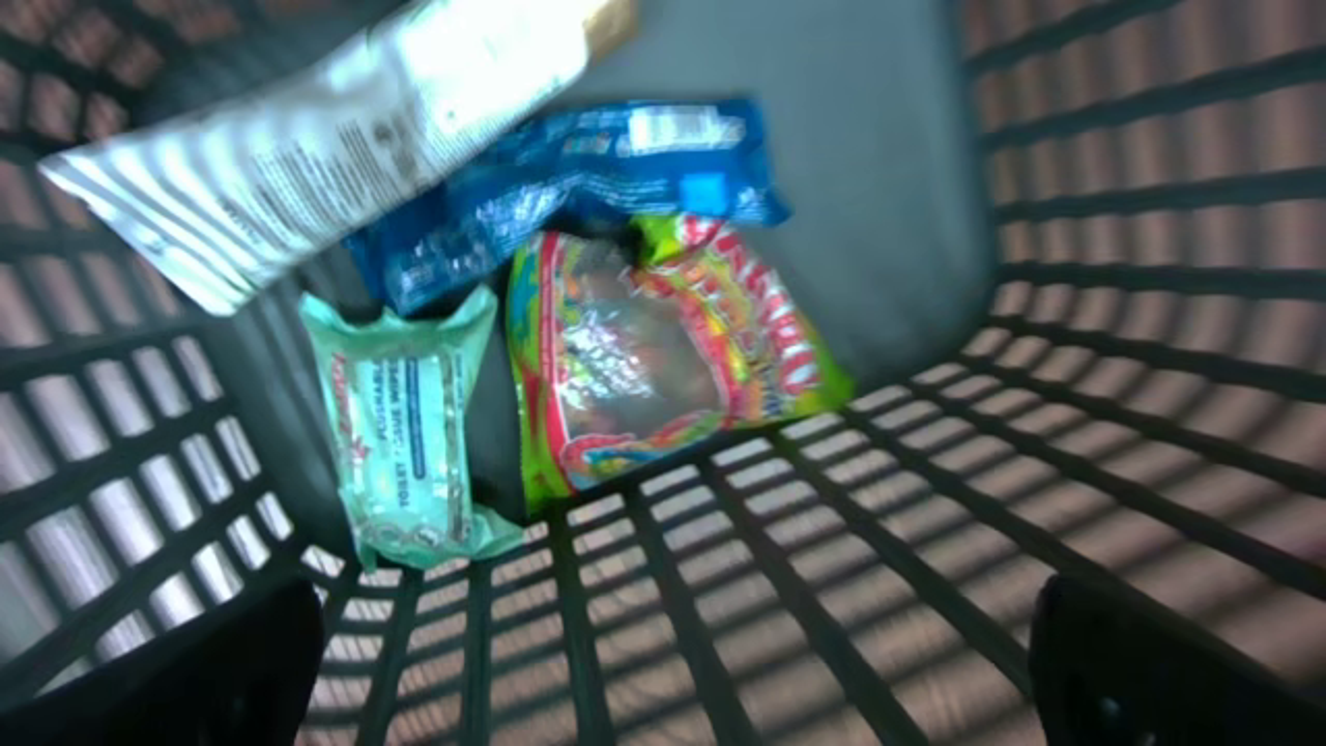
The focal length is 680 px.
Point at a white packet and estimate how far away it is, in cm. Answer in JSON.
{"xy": [233, 187], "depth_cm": 24.2}
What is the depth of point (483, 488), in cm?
32.0
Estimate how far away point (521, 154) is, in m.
0.27
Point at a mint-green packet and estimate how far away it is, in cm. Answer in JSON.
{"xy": [398, 365], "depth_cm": 26.6}
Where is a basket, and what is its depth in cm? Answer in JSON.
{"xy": [1047, 255], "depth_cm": 31.0}
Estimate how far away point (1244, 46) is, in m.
0.21
